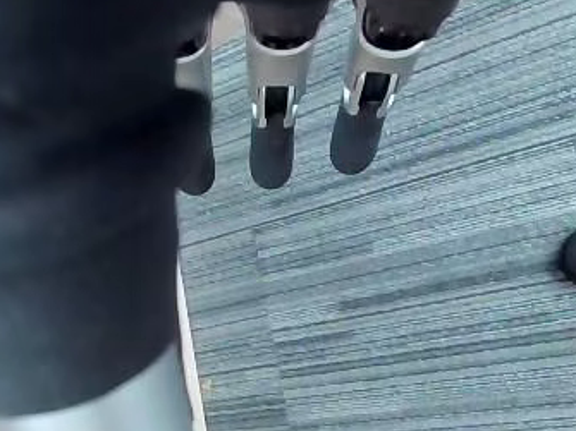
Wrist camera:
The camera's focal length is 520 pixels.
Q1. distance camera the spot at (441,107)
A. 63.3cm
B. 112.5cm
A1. A

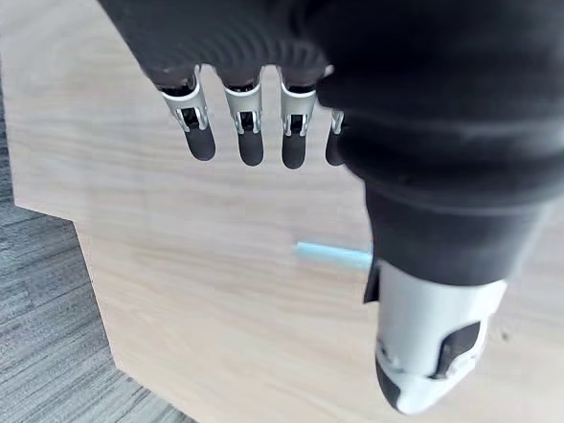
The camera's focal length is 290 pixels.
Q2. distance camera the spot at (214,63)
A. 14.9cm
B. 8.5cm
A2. B

